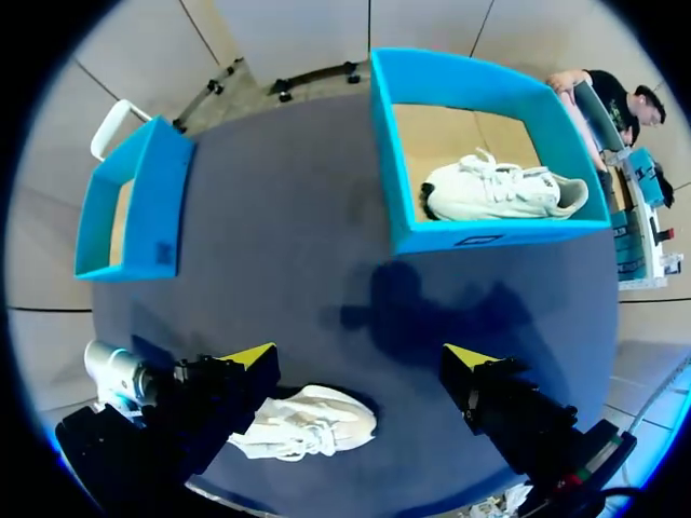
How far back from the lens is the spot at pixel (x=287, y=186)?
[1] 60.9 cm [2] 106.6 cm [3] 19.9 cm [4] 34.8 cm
[4] 34.8 cm
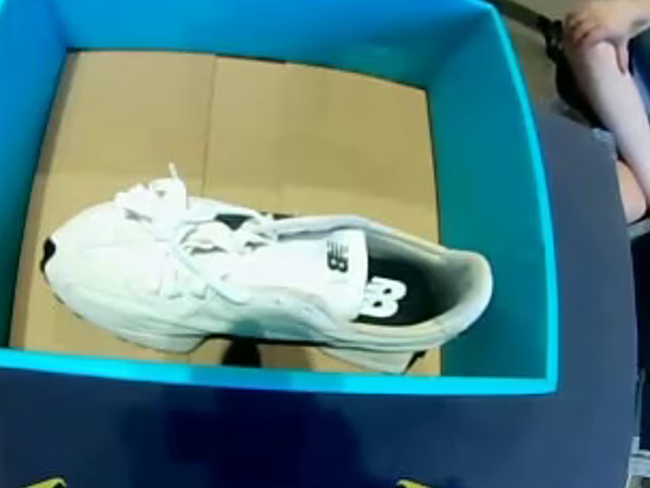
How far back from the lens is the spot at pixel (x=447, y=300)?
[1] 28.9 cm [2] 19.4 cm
[1] 28.9 cm
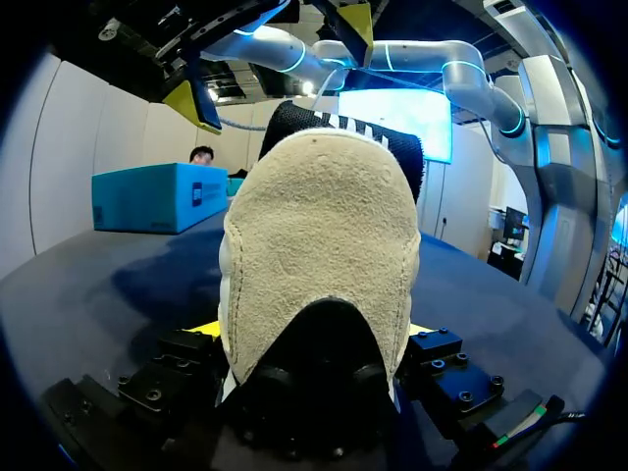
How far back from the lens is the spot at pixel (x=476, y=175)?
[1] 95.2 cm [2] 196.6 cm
[2] 196.6 cm
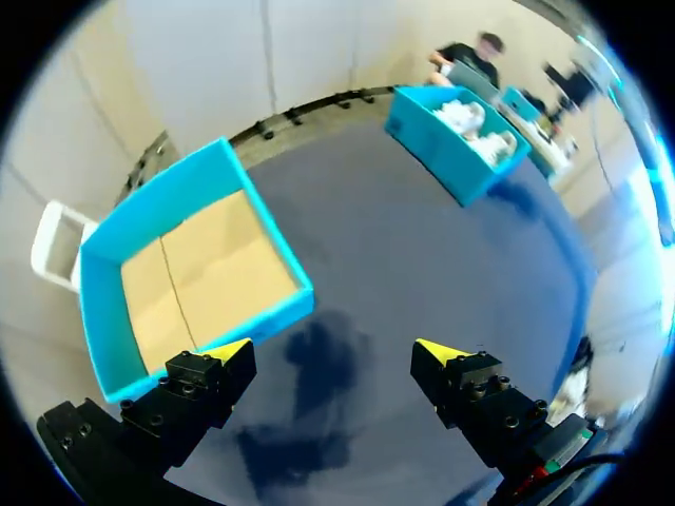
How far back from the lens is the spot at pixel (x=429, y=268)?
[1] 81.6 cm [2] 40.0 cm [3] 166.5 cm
[2] 40.0 cm
